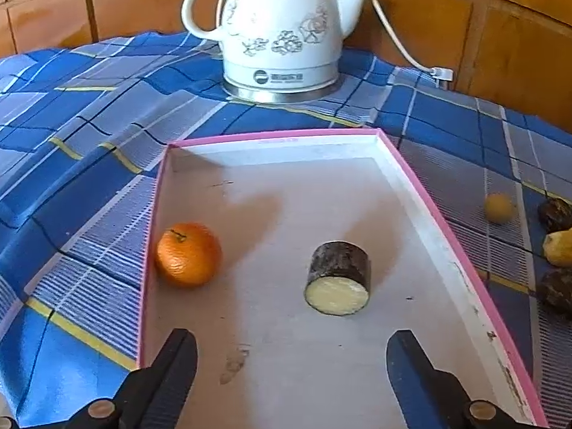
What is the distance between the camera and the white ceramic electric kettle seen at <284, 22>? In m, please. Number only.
0.356
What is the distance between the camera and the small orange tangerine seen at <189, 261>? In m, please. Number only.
0.204
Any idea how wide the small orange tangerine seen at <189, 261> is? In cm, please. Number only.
4.0
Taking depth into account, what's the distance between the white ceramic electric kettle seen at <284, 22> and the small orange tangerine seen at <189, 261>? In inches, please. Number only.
11.6
